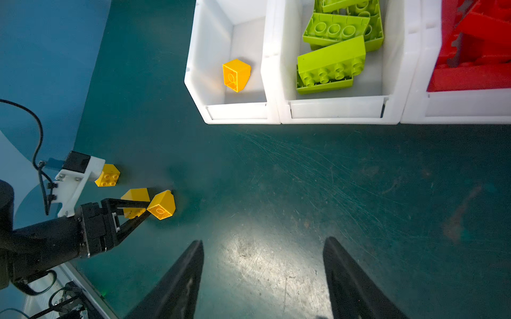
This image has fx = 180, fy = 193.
### From fingertips to the small yellow lego located at (162, 206), what's the distance in metres? Answer in a sentence.
The small yellow lego located at (162, 206) is located 0.263 m from the end effector's fingertips.

### Give me the range from the camera to the yellow brick located at (137, 194). Measure in metres. Answer in a sentence.
The camera is separated from the yellow brick located at (137, 194) by 0.326 m.

### L/R offset to the yellow brick located at (137, 194) from the tips in metres? Answer in a sentence.
The horizontal offset in the image from the tool tip to the yellow brick located at (137, 194) is 0.220 m to the left.

